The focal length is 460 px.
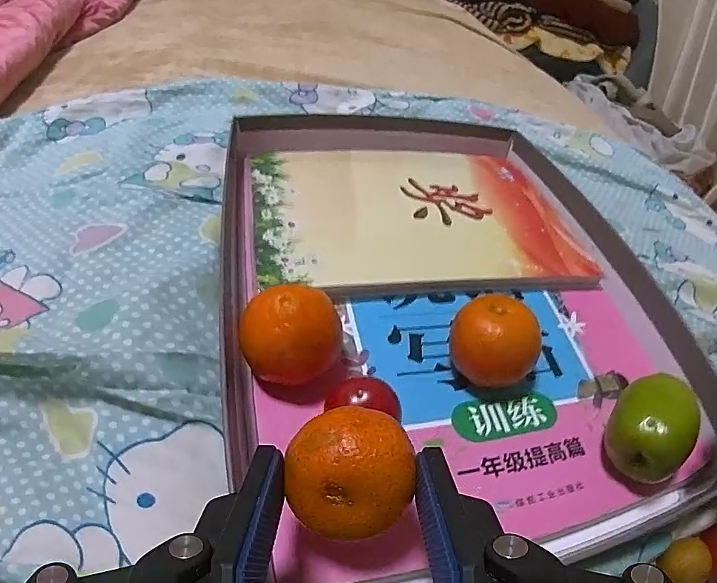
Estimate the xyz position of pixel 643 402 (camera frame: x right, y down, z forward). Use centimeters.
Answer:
(11.6, 4.2, 15.6)

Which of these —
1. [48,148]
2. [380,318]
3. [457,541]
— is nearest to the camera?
[457,541]

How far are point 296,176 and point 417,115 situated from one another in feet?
0.585

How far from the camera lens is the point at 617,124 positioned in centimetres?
115.8

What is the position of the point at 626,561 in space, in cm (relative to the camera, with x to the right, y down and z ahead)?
(10.5, 10.1, 13.2)

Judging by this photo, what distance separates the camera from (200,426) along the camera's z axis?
162mm

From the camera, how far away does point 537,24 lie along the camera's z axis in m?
1.306

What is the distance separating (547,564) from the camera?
6.6cm

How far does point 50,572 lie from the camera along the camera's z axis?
0.191ft

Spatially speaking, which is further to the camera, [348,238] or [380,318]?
[348,238]

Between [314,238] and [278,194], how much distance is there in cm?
4.7

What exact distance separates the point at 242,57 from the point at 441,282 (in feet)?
1.413

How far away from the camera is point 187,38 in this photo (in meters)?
0.568

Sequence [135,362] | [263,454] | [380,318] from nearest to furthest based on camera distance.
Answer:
[263,454]
[135,362]
[380,318]

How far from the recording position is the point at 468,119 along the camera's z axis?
41.3 centimetres

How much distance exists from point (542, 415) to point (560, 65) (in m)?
1.577

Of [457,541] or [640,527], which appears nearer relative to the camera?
[457,541]

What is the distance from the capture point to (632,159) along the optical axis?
44.3 cm

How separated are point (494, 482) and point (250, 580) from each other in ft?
0.382

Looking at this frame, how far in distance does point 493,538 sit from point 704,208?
0.516m

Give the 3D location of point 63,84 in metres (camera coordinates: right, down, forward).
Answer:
(-0.356, -0.266, 0.435)

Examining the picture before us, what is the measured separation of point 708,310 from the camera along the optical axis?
255mm

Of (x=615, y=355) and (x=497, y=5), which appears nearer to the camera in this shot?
(x=615, y=355)
